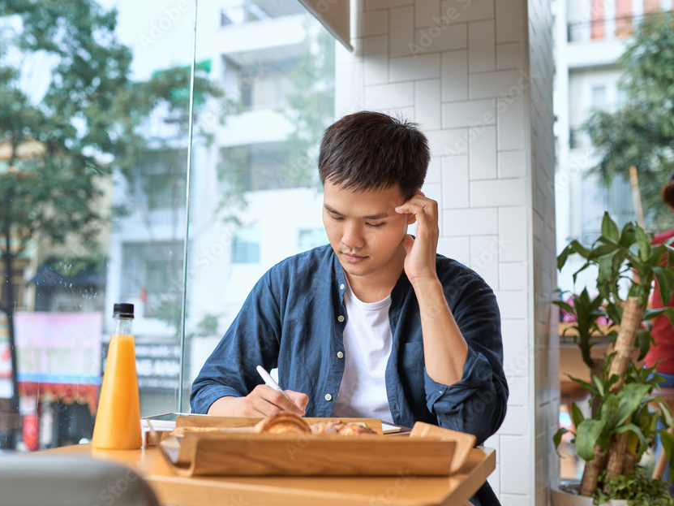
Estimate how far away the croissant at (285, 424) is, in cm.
89.2
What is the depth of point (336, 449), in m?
0.75
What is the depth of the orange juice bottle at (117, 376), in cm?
99.6
